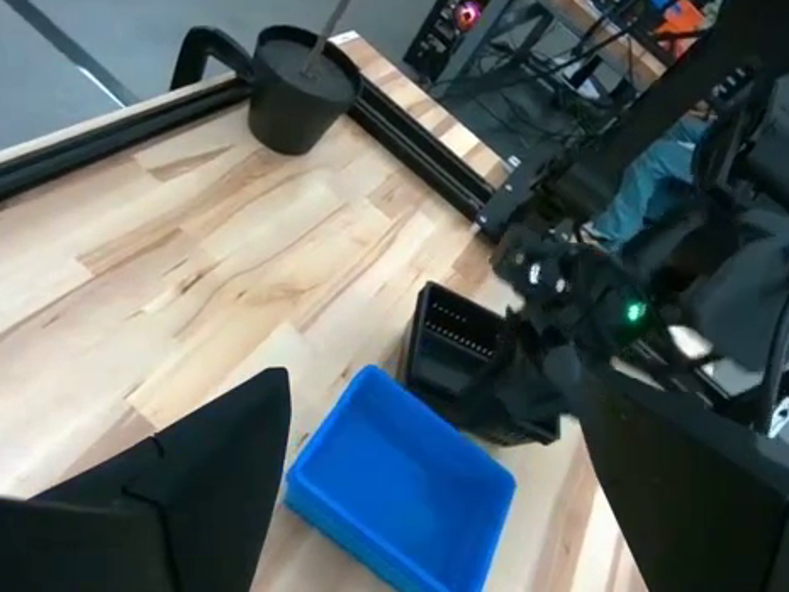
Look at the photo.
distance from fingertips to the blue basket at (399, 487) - 37.1 centimetres
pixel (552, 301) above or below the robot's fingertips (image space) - above
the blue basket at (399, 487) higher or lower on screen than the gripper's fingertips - lower
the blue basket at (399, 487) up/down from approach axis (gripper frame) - down: 24.9 centimetres
